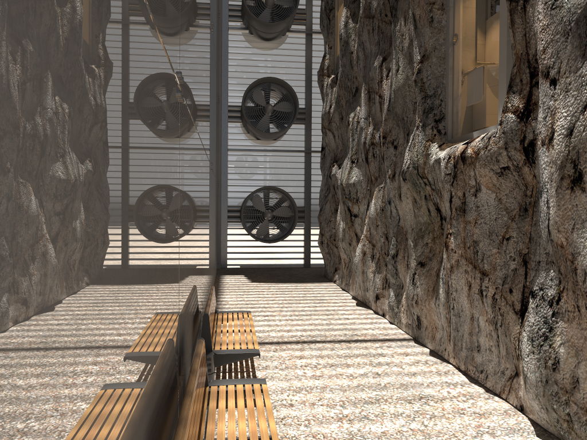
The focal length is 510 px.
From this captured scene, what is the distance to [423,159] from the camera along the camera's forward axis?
6.35 meters

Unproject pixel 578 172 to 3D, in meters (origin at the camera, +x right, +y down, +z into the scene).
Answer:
(1.99, -0.33, 3.55)

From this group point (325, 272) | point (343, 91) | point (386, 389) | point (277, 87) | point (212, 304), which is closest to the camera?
point (386, 389)

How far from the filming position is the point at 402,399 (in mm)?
4722

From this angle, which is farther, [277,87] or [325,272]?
[277,87]

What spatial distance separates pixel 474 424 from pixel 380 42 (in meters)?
6.55

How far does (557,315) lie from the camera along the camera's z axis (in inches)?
152

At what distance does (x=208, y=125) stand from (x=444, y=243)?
13.5 ft

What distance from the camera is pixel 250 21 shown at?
1453 centimetres

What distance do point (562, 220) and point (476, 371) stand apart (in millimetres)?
2228

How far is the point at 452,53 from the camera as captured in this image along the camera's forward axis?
20.3 feet

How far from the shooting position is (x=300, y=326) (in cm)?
770

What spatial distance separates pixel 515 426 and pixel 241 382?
2272 millimetres

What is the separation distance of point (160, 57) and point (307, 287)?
9582mm

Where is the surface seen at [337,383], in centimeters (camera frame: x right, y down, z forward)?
(44, 166, 515)

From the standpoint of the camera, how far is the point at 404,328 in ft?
24.2

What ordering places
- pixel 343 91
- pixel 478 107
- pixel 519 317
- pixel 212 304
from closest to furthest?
pixel 519 317
pixel 212 304
pixel 478 107
pixel 343 91

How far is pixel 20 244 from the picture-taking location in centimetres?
77

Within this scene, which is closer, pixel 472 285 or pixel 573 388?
pixel 573 388

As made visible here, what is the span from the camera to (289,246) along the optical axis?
51.6 ft

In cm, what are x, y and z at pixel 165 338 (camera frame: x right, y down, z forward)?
(-64, 60, 256)

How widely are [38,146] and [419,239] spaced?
637cm

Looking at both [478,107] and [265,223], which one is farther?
[265,223]
